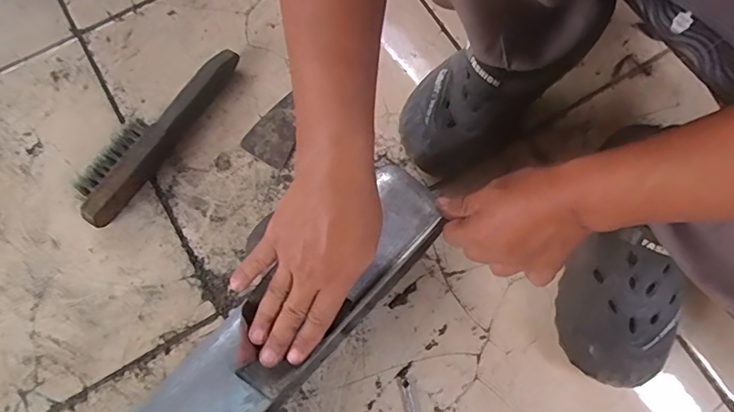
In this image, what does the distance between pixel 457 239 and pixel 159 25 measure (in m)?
0.47

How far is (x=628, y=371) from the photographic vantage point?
17.59 inches

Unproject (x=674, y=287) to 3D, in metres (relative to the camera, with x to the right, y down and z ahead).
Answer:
(0.300, 0.080, 0.463)

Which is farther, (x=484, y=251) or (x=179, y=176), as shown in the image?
(x=179, y=176)

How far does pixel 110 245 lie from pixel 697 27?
1.995 ft

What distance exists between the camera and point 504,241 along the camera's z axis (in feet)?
1.21

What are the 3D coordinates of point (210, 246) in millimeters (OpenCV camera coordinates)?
(-174, 45, 529)

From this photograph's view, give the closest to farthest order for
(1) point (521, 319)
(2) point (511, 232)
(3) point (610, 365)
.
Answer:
(2) point (511, 232)
(3) point (610, 365)
(1) point (521, 319)

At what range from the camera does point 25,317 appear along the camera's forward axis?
502 millimetres

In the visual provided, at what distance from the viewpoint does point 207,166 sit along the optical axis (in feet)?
1.82

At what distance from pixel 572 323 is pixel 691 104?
1.052ft

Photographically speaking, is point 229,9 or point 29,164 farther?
point 229,9

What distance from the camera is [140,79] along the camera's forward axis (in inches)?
22.83

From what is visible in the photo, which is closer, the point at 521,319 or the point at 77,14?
the point at 521,319

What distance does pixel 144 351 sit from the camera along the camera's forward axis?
498mm

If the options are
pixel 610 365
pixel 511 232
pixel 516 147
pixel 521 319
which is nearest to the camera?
pixel 511 232

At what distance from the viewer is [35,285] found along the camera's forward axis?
1.669ft

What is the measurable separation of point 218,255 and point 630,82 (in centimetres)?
54.0

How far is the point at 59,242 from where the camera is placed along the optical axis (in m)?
0.52

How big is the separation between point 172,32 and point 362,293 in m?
0.43

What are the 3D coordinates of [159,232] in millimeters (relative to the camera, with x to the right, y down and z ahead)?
(-232, 30, 529)

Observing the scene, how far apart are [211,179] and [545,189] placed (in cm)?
37.3

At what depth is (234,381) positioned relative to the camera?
0.39 m
